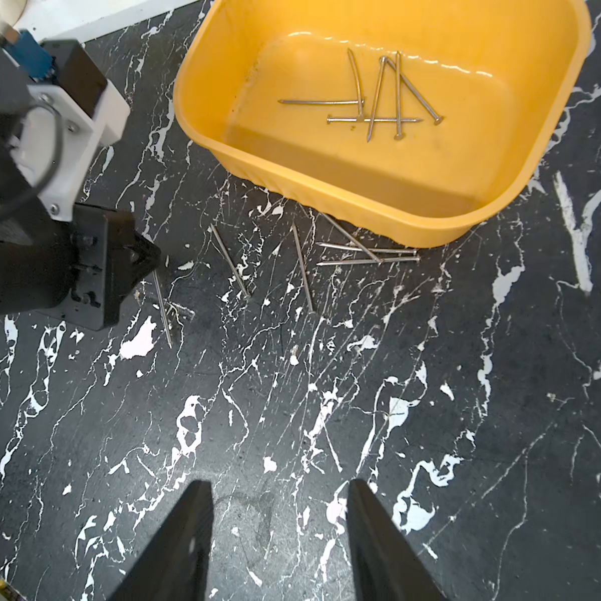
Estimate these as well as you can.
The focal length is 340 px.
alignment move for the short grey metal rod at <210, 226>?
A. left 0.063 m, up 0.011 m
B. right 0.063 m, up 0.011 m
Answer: A
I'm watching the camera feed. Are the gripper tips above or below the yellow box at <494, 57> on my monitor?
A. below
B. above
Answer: A
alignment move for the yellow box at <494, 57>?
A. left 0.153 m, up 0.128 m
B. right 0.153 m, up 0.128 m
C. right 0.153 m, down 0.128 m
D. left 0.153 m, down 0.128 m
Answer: B
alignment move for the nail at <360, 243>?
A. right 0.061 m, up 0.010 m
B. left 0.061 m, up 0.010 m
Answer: A
